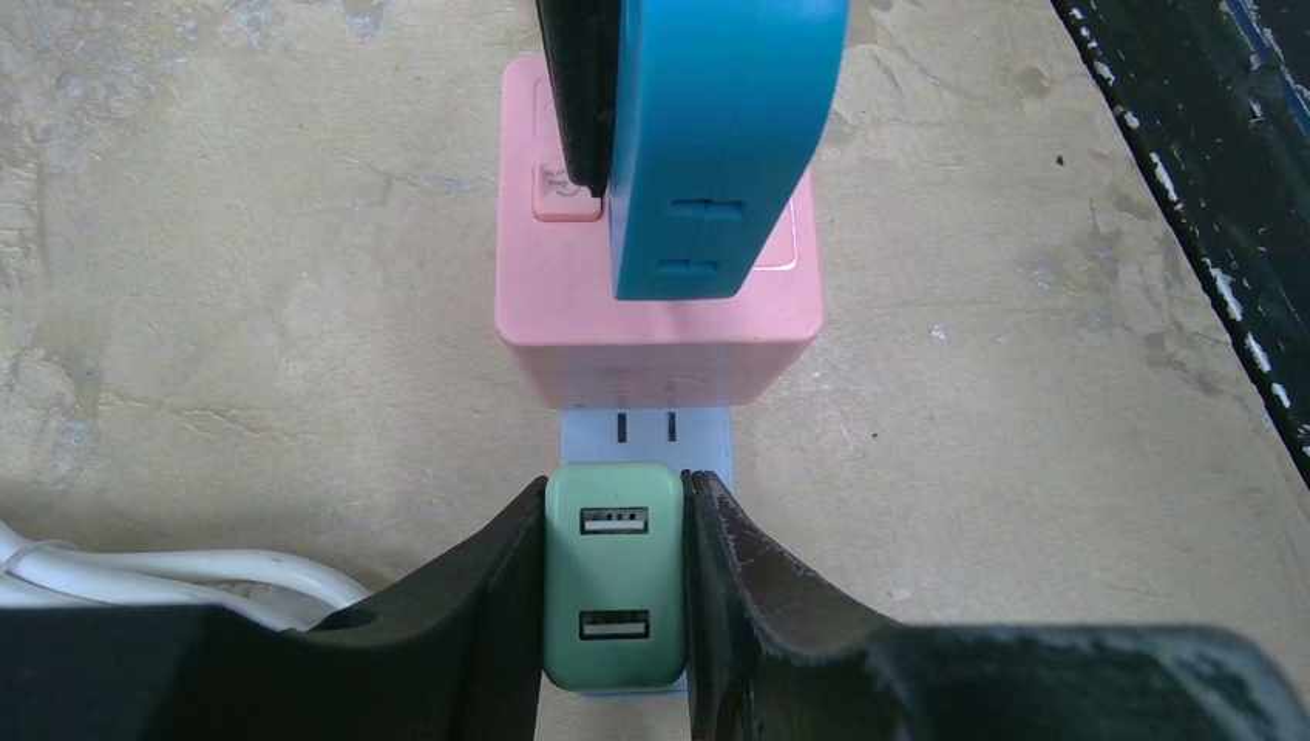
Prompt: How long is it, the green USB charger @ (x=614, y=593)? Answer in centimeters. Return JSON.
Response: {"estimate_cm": 3.9}

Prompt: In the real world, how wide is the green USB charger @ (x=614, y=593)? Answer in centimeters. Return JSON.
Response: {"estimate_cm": 2.4}

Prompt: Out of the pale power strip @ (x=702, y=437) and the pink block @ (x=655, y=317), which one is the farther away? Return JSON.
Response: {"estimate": "pale power strip"}

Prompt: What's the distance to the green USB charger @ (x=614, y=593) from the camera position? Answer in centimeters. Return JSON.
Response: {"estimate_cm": 11.7}

